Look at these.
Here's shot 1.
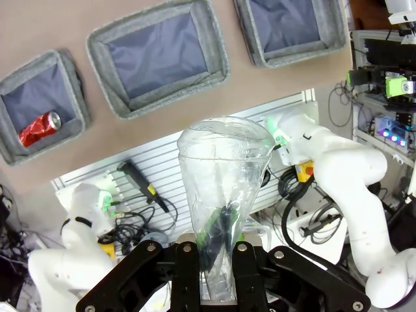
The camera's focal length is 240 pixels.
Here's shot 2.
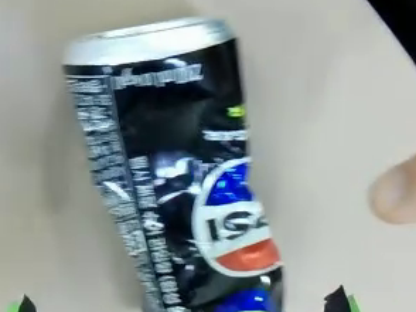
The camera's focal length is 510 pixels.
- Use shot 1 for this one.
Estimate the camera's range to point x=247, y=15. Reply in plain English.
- The camera's distance to point x=247, y=15 comes out to 46.8 cm.
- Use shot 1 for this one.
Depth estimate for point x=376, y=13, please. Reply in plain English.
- The distance from the camera to point x=376, y=13 is 132.6 cm.
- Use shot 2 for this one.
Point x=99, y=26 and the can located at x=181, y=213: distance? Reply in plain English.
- The can located at x=181, y=213 lies at a distance from point x=99, y=26 of about 6.9 cm.
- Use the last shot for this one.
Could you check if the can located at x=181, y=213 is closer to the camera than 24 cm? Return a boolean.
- True
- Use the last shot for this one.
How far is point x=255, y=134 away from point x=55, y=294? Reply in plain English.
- Straight-line distance, point x=255, y=134 to point x=55, y=294: 9.7 cm.
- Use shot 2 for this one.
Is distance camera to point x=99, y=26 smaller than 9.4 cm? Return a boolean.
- False
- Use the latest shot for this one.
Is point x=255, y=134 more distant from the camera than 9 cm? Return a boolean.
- True
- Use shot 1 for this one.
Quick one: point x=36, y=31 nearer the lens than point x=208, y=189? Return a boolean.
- False
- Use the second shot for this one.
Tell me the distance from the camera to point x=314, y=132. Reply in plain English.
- Point x=314, y=132 is at a depth of 20.7 cm.
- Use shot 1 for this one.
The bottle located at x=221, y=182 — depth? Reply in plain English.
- The estimated depth of the bottle located at x=221, y=182 from the camera is 12.0 cm.
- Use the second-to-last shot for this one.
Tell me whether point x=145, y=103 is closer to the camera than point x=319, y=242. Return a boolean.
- True
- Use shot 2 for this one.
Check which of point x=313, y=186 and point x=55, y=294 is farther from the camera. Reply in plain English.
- Depth comparison of point x=313, y=186 and point x=55, y=294: the farther is point x=313, y=186.
